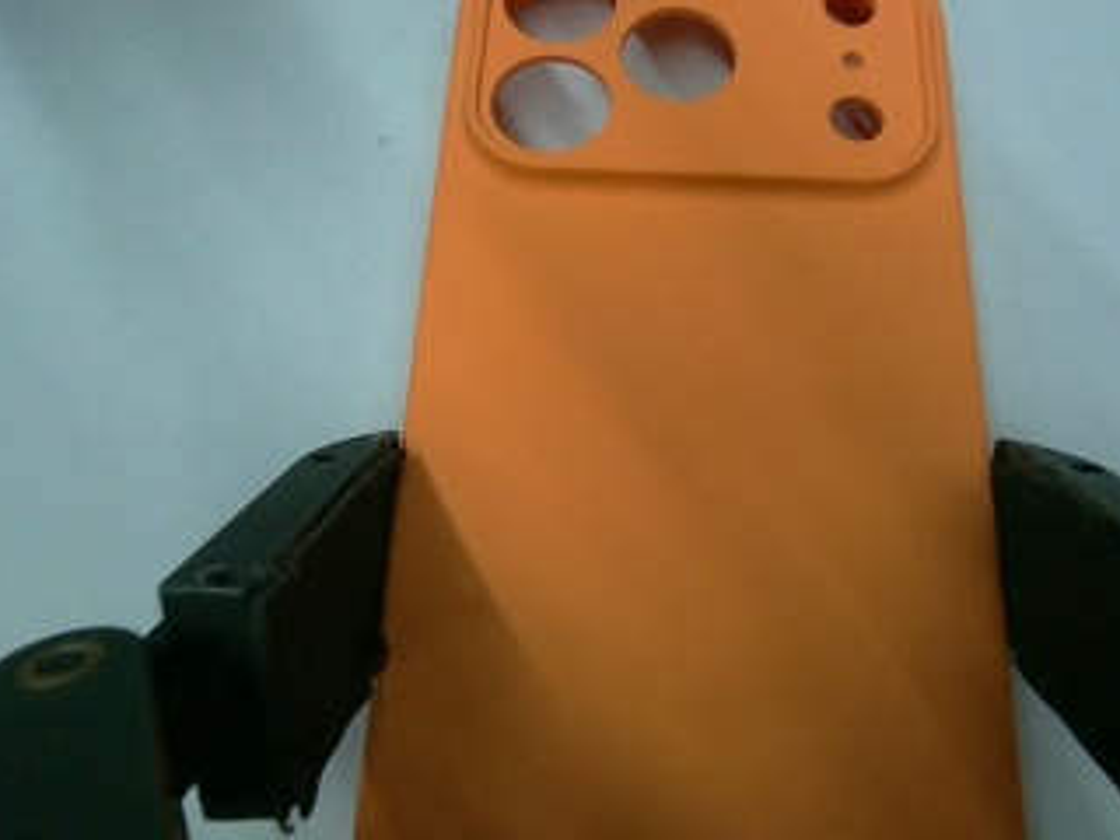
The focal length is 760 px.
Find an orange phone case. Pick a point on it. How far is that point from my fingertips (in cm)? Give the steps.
Where the fingertips would meet: at (676, 464), depth ≈ 11.2 cm
Orange phone case: at (701, 642), depth ≈ 7.9 cm
Ahead = object depth - fingertip depth = 7.9 - 11.2 = -3.3 cm
Right of the fingertips ≈ 0.0 cm
Down from the fingertips ≈ 1.7 cm
Distance = √(ahead² + right² + down²) = √((-3.3)² + 0.0² + 1.7²) = 3.7 cm
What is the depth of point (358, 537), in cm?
7.4
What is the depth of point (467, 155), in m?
0.096
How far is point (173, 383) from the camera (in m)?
0.113
